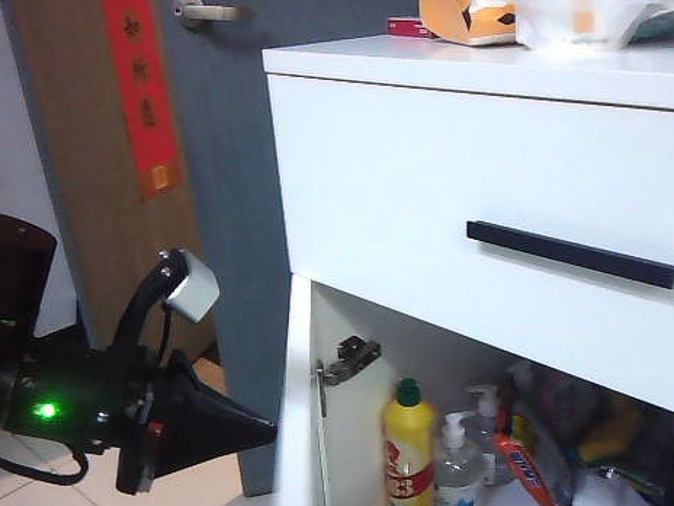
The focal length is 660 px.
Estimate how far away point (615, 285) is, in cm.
41.8
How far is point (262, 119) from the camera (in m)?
1.189
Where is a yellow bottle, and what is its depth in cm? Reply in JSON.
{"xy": [408, 463], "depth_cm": 80.4}
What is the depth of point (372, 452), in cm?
81.4
